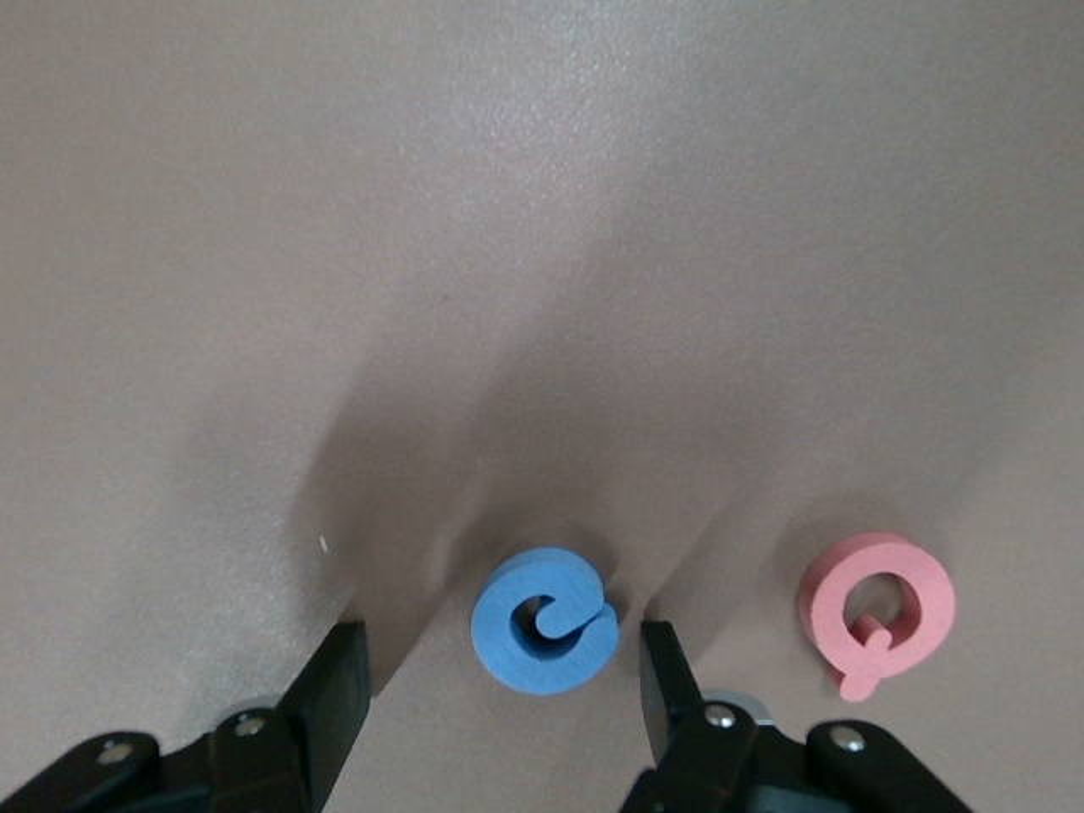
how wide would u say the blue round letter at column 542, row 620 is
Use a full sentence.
The width of the blue round letter at column 542, row 620 is 3.2 centimeters.
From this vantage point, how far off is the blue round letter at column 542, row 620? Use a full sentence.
The z-distance from the camera to the blue round letter at column 542, row 620 is 14.5 centimeters.
